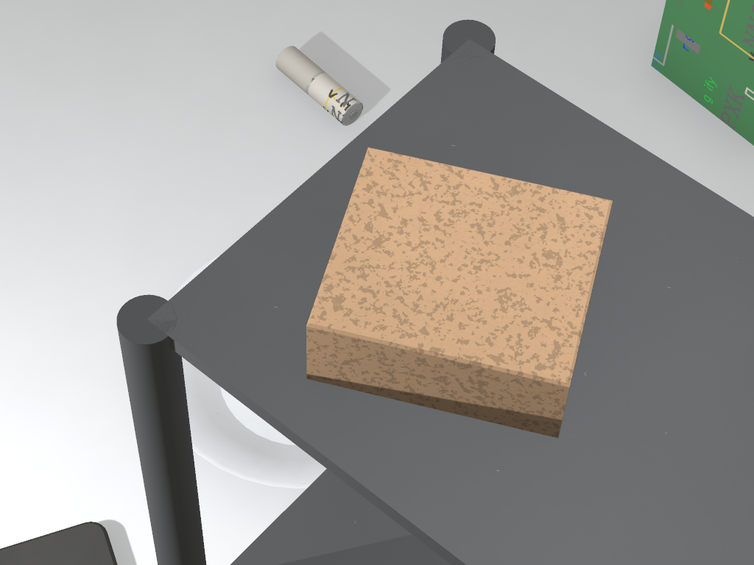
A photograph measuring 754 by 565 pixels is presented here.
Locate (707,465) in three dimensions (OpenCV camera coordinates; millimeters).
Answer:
(94, 52, 490)

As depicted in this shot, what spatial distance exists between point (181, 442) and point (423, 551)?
16.6cm

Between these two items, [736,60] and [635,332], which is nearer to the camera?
[635,332]

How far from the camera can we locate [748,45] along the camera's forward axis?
104.6cm

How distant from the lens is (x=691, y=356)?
511 millimetres

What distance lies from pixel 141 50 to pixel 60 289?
0.196m

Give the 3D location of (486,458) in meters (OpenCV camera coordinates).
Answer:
(0.031, 0.050, 0.489)

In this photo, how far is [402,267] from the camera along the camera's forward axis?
49.2cm

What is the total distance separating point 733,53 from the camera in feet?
3.482

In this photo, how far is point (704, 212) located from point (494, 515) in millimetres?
129

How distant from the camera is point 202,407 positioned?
95.9 cm

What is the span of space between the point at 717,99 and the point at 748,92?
0.031 m

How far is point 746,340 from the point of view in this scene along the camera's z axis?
51.5 centimetres

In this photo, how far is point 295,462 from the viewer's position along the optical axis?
3.083 ft

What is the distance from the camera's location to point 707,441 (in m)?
0.495

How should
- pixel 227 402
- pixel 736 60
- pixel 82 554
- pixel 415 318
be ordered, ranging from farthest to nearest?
pixel 736 60, pixel 227 402, pixel 82 554, pixel 415 318

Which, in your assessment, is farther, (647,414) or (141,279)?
(141,279)
